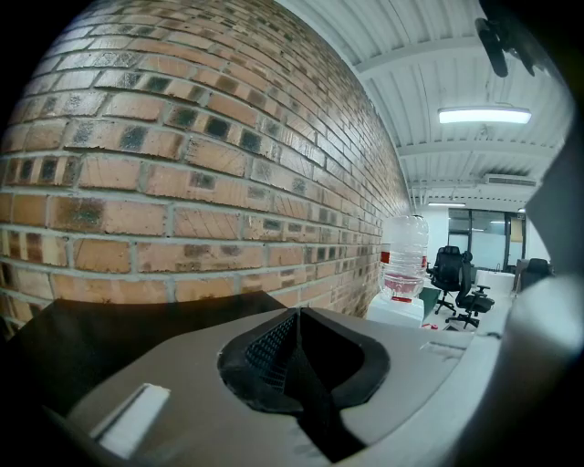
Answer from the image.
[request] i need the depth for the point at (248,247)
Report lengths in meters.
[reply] About 0.271 m from the camera.
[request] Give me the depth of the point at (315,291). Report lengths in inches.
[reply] It's about 17.1 in away.
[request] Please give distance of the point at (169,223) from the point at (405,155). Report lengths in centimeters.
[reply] Roughly 305.2 cm.
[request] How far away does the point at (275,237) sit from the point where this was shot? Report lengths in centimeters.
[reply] 31.3 cm.
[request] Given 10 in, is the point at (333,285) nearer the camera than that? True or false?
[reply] False.
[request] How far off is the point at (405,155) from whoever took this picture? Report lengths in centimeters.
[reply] I'd say 185.4 cm.
